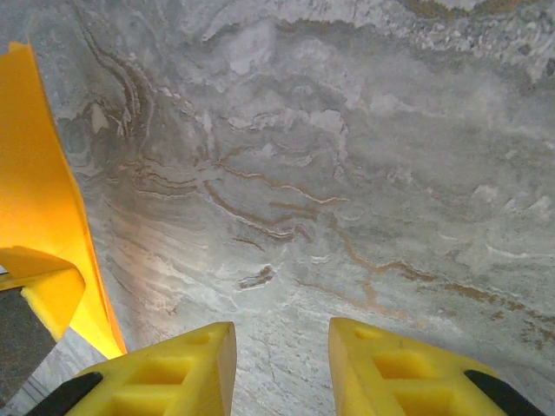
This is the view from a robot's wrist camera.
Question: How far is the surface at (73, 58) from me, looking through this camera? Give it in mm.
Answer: Around 217 mm.

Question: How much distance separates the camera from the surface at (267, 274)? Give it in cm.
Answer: Its depth is about 14 cm.

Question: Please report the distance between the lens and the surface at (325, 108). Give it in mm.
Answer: Maybe 111 mm.

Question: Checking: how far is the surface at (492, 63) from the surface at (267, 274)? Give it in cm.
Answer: They're about 10 cm apart.

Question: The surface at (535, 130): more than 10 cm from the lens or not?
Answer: Nope.

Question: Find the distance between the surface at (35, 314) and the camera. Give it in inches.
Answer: I'd say 7 in.

